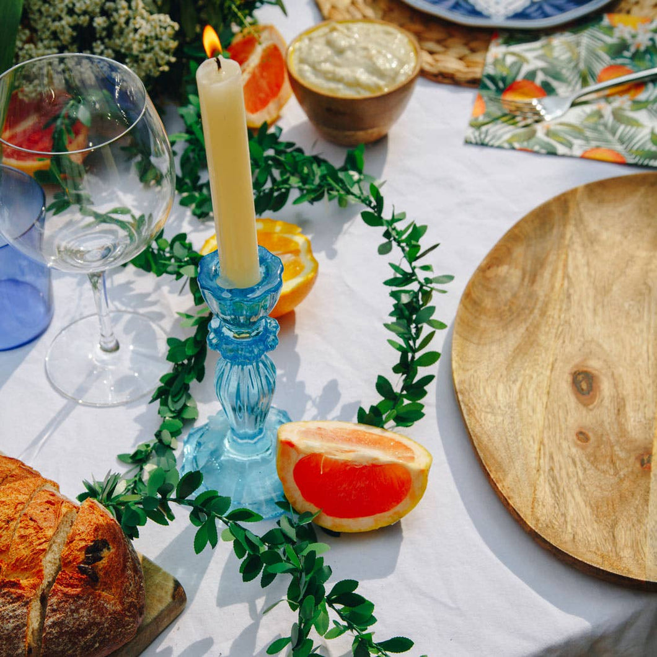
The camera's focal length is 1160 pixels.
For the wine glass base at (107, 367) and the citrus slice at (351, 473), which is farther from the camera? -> The wine glass base.
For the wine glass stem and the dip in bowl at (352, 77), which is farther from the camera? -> The dip in bowl.
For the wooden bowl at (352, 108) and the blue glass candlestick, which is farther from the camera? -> The wooden bowl.
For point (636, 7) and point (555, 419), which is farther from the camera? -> Point (636, 7).
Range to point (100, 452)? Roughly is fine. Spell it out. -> Seventy-three centimetres.
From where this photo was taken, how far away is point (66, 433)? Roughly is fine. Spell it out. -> Seventy-four centimetres.
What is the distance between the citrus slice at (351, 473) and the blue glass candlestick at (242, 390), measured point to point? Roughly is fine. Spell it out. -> Eight centimetres.
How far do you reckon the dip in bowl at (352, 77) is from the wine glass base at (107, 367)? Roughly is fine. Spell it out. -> Twenty-nine centimetres.
